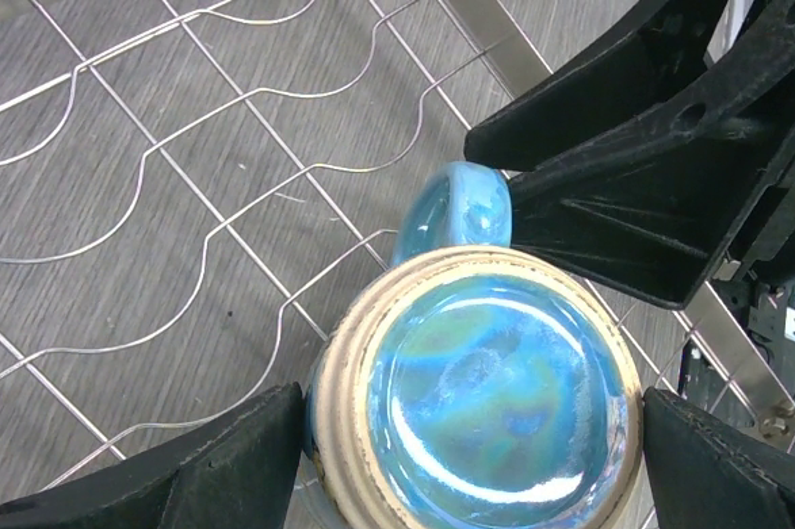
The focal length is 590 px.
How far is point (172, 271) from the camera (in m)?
0.259
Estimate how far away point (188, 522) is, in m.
0.090
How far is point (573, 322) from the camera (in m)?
0.147
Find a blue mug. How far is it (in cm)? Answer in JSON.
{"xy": [473, 391], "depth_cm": 13.6}
